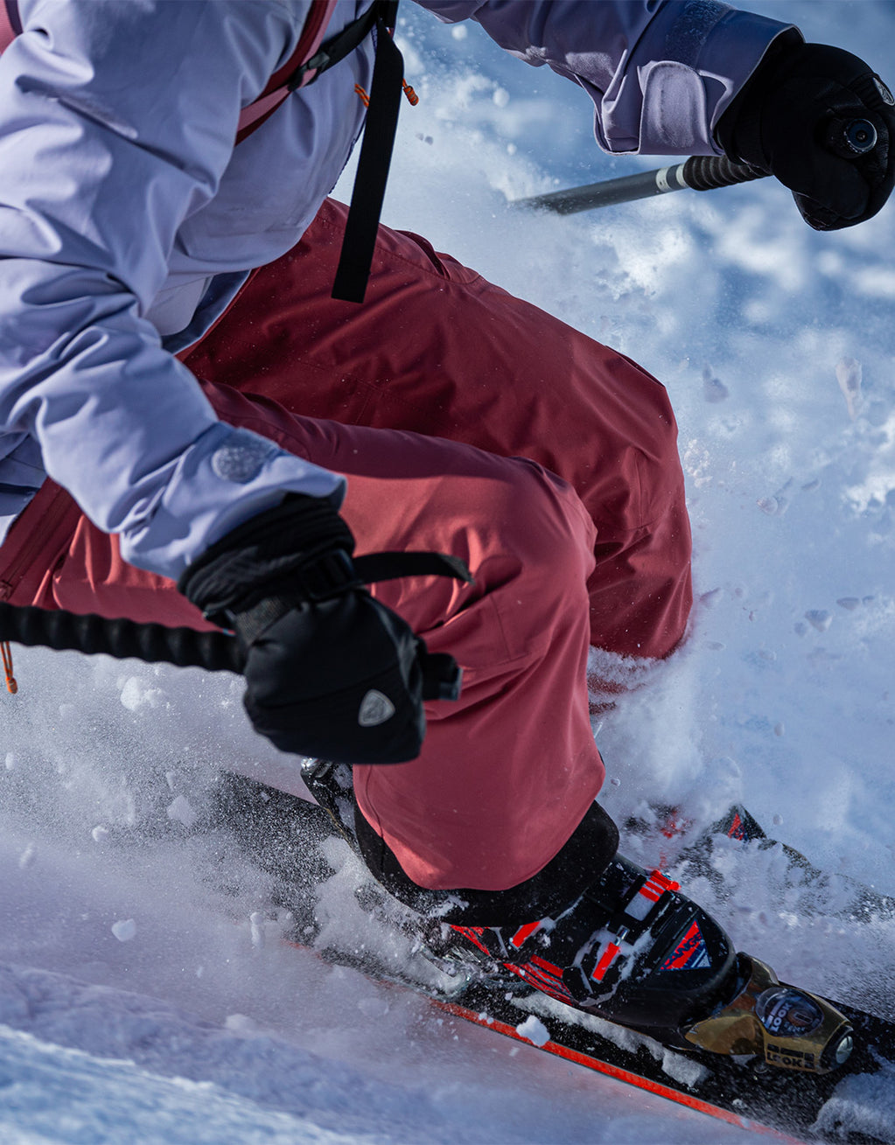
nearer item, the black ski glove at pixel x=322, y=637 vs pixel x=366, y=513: The black ski glove at pixel x=322, y=637.
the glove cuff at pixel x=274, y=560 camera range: 0.796 metres.
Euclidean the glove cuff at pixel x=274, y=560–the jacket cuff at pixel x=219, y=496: 0.053 metres.
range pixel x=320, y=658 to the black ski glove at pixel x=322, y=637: 0.013 metres.
